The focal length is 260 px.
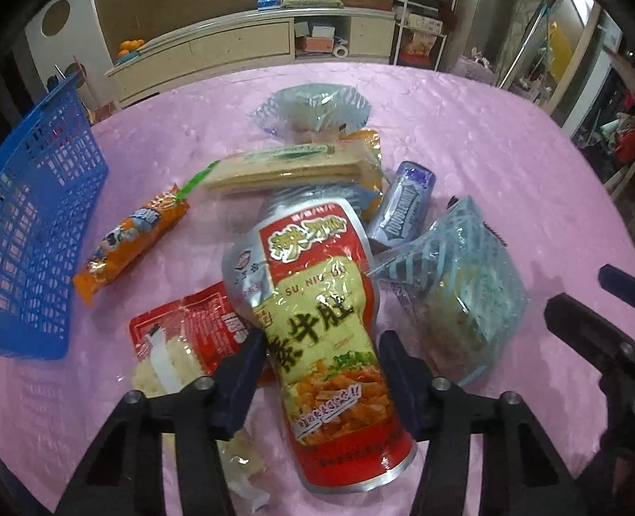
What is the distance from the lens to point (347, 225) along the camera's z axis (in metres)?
0.124

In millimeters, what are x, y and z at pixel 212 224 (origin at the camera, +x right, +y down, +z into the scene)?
(-71, -23, 162)

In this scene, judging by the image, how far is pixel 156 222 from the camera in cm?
14.4

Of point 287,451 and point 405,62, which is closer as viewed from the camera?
point 287,451

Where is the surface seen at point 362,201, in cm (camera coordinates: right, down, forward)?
(2.7, -3.4, 14.7)

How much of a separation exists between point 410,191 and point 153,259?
17.7cm

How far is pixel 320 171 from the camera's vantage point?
14.1cm

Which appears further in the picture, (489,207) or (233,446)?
(489,207)

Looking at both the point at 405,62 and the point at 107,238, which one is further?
the point at 405,62

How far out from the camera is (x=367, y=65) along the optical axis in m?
0.302

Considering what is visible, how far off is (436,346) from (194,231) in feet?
0.537

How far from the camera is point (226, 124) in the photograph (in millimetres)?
220

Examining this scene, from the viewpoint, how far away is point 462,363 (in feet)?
0.329

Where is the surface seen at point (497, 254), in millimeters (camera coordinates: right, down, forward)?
(93, -3, 108)

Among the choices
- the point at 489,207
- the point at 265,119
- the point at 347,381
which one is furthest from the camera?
the point at 265,119

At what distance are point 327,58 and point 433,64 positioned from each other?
667 mm

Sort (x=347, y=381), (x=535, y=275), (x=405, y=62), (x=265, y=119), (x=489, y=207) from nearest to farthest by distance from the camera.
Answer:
(x=347, y=381) < (x=535, y=275) < (x=489, y=207) < (x=265, y=119) < (x=405, y=62)

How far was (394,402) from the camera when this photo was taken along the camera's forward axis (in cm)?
7.9

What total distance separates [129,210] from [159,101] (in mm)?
225

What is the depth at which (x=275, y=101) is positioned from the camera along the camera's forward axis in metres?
0.187

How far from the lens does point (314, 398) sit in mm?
86

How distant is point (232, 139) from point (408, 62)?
1.536 metres

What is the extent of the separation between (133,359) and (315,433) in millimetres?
119
